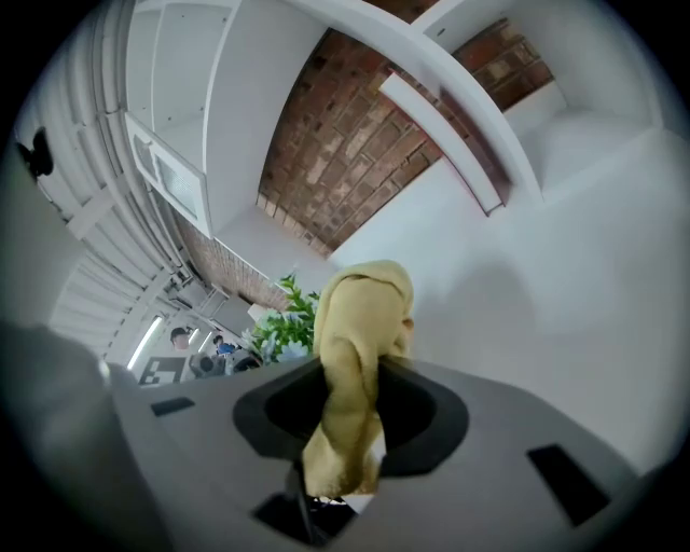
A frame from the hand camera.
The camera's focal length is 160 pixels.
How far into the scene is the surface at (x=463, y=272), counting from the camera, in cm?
roughly 20.2 cm
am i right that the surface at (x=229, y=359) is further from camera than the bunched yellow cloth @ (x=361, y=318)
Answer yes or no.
yes
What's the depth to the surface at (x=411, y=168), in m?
roughly 0.421 m
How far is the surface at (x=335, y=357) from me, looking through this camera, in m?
roughly 0.091 m
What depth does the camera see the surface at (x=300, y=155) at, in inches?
roughly 19.5 in
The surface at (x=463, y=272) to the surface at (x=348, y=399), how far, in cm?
roughly 21.2 cm
